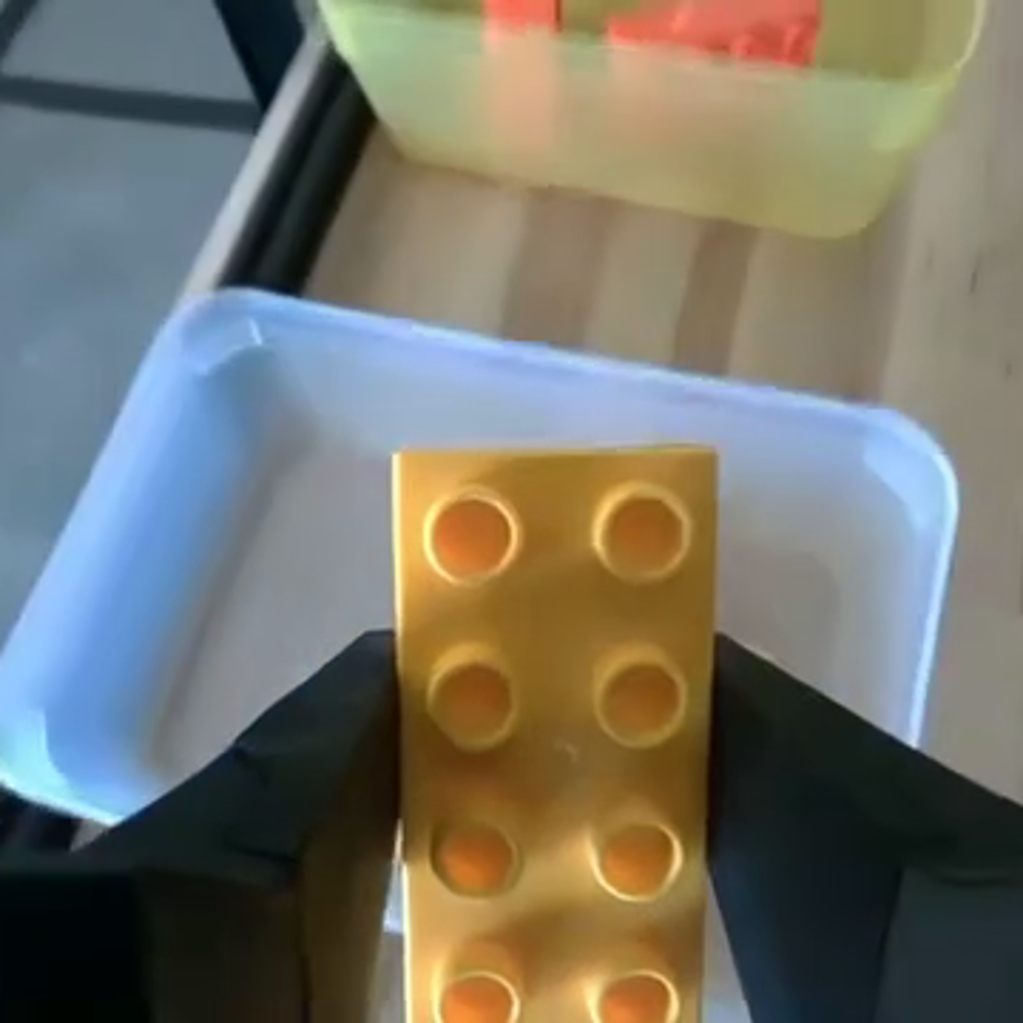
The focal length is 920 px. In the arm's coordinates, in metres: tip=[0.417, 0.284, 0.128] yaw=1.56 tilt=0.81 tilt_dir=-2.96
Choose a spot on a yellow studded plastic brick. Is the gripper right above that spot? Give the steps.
Yellow studded plastic brick: pixel (555, 541)
Spot straight below the gripper: (548, 679)
Gap right in the image ≈ 0.004 m
Gap up in the image ≈ 0.007 m
Image right, in the arm's axes = (cos(yaw), sin(yaw)) = (cos(1.56), sin(1.56)) = (0.011, 1.000)
Image up, in the arm's axes = (-sin(yaw), cos(yaw)) = (-1.000, 0.011)
Move = gap right × image right + gap up × image up = 0.004 × (0.011, 1.000) + 0.007 × (-1.000, 0.011) = (-0.007, 0.004) m
Goal = tip + move = (0.417, 0.284) + (-0.007, 0.004) = (0.410, 0.288) m
Length of the move = √((-0.007)² + 0.004²) = 0.008 m
Lined up (within 0.02 m)? 0.008 < 0.02, so yes
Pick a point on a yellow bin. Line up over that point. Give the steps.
Yellow bin: pixel (757, 143)
Spot straight below the gripper: (548, 679)
Gap right in the image ≈ 0.056 m
Gap up in the image ≈ 0.179 m
Image right, in the arm's axes = (cos(yaw), sin(yaw)) = (cos(1.56), sin(1.56)) = (0.011, 1.000)
Image up, in the arm's axes = (-sin(yaw), cos(yaw)) = (-1.000, 0.011)
Move = gap right × image right + gap up × image up = 0.056 × (0.011, 1.000) + 0.179 × (-1.000, 0.011) = (-0.178, 0.058) m
Goal = tip + move = (0.417, 0.284) + (-0.178, 0.058) = (0.239, 0.342) m
Length of the move = √((-0.178)² + 0.058²) = 0.187 m
Already lined up (within 0.02 m)? 0.187 ≥ 0.02, so no
